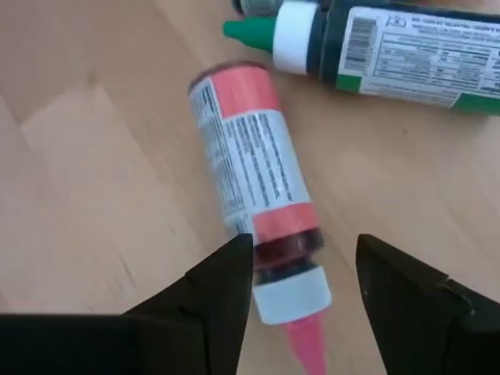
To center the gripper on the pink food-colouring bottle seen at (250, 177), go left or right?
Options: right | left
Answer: left
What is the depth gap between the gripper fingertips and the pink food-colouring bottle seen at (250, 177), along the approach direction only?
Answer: 20 millimeters
